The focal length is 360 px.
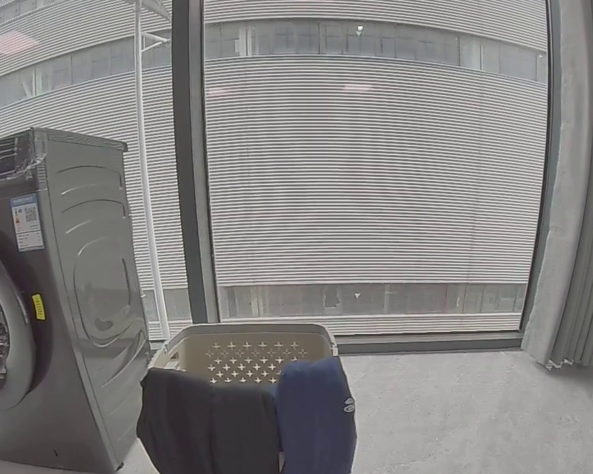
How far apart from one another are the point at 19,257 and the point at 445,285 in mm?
1492

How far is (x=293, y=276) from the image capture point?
1.459 meters

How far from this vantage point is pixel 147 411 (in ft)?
1.949

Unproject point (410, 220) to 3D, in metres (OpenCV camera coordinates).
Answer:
(0.460, -0.080, 1.440)

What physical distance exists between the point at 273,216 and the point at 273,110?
405 millimetres

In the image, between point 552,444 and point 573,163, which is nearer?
point 552,444

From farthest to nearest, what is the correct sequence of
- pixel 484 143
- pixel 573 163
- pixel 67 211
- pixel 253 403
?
1. pixel 484 143
2. pixel 573 163
3. pixel 67 211
4. pixel 253 403

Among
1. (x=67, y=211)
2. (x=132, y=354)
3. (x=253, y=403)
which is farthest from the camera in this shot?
(x=132, y=354)

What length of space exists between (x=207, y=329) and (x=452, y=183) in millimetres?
1128

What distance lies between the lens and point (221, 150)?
1.391m

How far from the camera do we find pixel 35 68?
1309 mm

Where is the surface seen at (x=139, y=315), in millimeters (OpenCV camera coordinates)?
(-474, 218, 999)

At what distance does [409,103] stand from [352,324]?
0.937 m

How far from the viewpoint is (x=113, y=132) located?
1.353 meters

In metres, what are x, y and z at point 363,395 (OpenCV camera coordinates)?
(0.230, 0.525, 1.101)

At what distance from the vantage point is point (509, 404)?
3.244 feet

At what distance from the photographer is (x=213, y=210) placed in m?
1.420

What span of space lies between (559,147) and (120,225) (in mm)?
1545

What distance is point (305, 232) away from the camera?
1.438m

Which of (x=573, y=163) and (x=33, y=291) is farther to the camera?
(x=573, y=163)

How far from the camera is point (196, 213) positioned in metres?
1.268

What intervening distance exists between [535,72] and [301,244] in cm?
126.7

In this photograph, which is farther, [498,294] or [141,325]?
[498,294]
